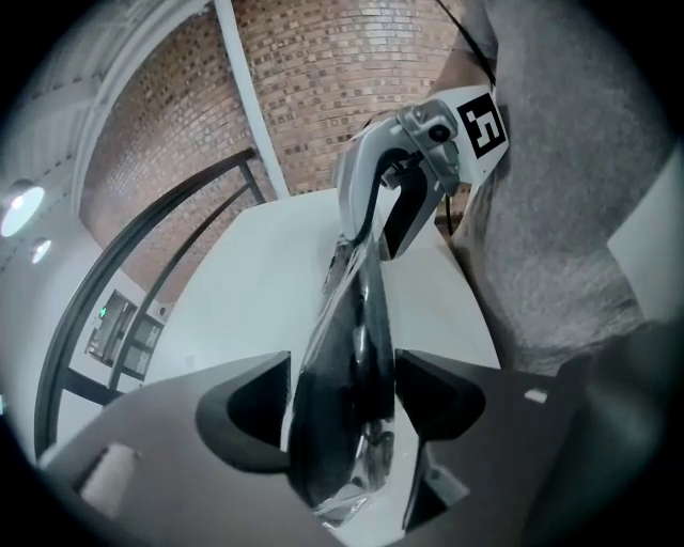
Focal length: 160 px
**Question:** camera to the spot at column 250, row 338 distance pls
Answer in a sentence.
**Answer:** From where the picture was taken, the spot at column 250, row 338 is about 209 millimeters away.

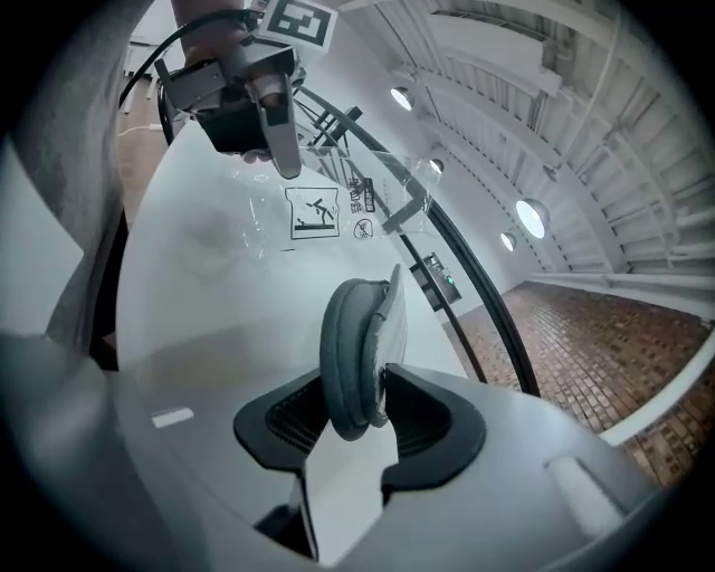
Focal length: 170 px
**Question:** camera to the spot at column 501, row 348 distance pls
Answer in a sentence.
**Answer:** From where the picture was taken, the spot at column 501, row 348 is about 1829 millimeters away.

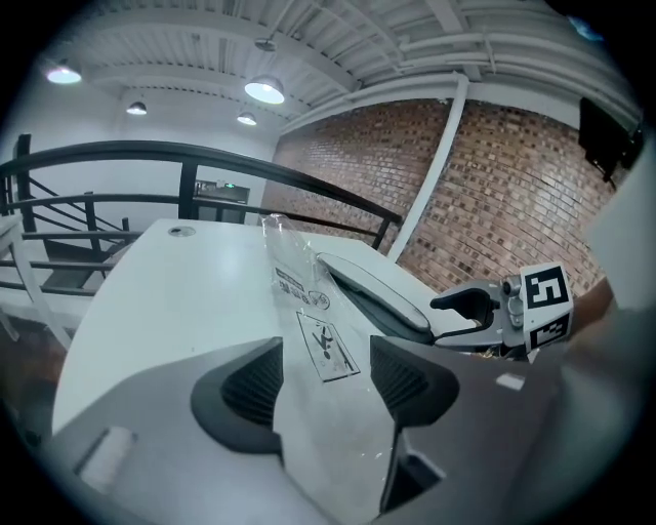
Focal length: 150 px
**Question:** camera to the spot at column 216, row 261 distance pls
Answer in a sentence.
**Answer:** From where the picture was taken, the spot at column 216, row 261 is about 244 millimeters away.

